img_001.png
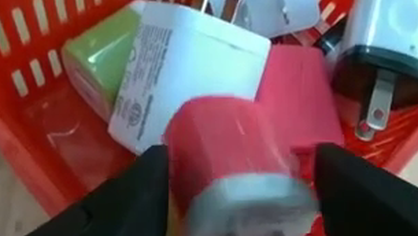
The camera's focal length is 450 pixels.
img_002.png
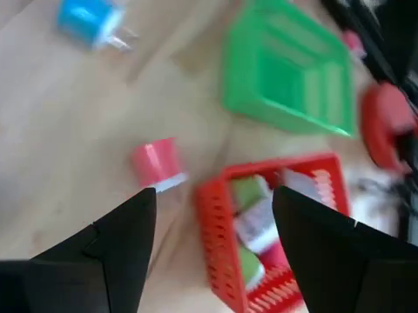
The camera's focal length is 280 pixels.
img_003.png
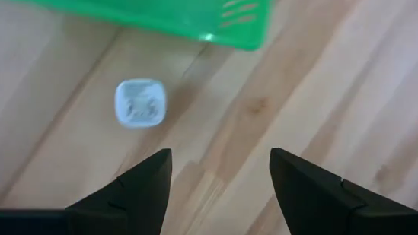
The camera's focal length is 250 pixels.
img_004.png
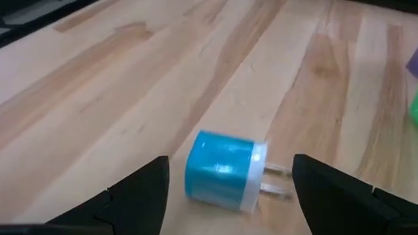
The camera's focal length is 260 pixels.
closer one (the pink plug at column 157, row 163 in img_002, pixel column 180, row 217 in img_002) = pink plug at column 157, row 163 in img_002
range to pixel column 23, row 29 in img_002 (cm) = 18.3
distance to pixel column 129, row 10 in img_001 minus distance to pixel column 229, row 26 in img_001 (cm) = 3.0
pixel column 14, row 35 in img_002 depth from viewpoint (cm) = 17.9
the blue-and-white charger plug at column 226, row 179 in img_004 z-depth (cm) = 11.6
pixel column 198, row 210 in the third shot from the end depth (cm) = 24.3
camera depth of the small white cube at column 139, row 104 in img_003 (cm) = 14.9
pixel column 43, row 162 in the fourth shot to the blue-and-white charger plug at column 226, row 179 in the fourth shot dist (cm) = 10.6
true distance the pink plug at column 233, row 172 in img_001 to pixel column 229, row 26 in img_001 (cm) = 5.1
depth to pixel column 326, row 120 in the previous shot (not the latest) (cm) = 22.6
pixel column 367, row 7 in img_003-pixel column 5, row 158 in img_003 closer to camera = pixel column 5, row 158 in img_003
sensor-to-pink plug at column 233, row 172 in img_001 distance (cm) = 9.7
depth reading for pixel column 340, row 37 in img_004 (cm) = 26.4
